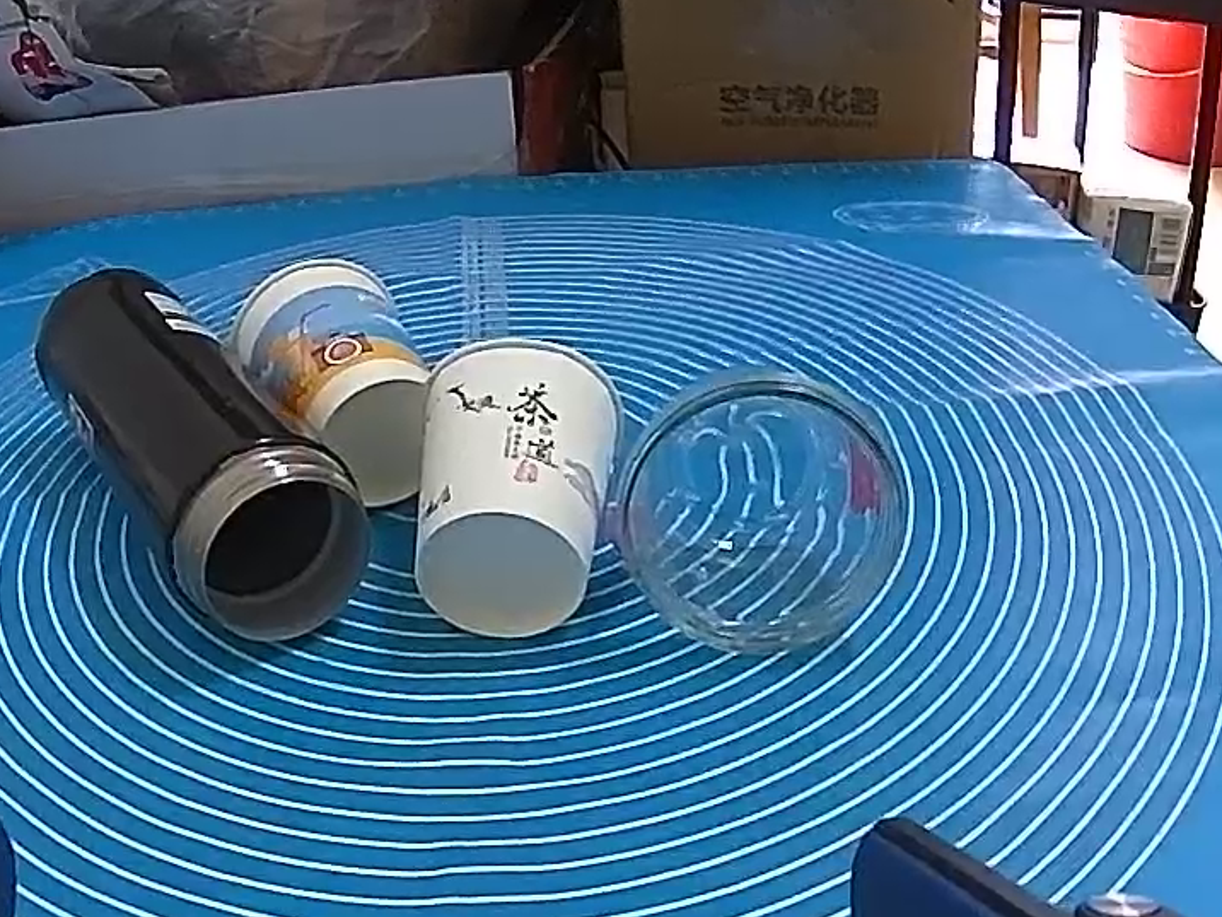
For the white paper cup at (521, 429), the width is 5.4 centimetres.
